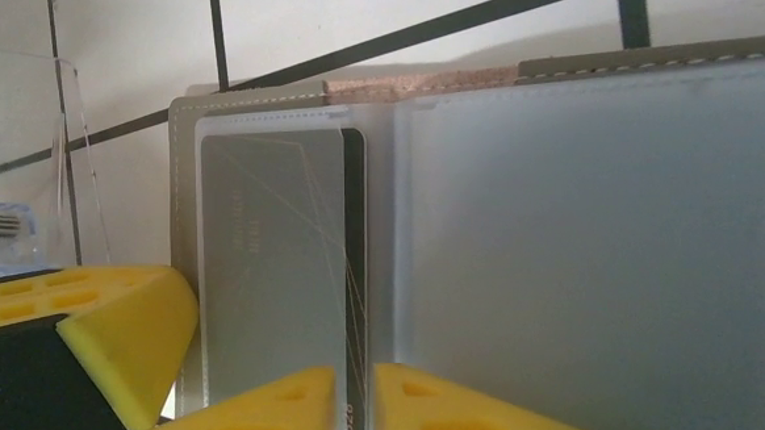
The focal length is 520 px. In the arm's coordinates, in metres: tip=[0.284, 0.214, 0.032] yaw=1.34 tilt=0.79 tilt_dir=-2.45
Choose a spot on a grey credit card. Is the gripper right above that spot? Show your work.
Grey credit card: at (272, 247)
Going straight down, the gripper lands at: (417, 360)
Offset right in the image ≈ -0.029 m
Offset up in the image ≈ 0.024 m
Image right, in the arm's axes = (cos(yaw), sin(yaw)) = (cos(1.34), sin(1.34)) = (0.229, 0.973)
Image up, in the arm's axes = (-sin(yaw), cos(yaw)) = (-0.973, 0.229)
Move = offset right × image right + offset up × image up = -0.029 × (0.229, 0.973) + 0.024 × (-0.973, 0.229) = (-0.030, -0.023) m
Goal = tip + move = (0.284, 0.214) + (-0.030, -0.023) = (0.254, 0.191) m
Distance to move = √((-0.030)² + (-0.023)²) = 0.038 m
Lined up (within 0.02 m)? 0.038 ≥ 0.02, so no
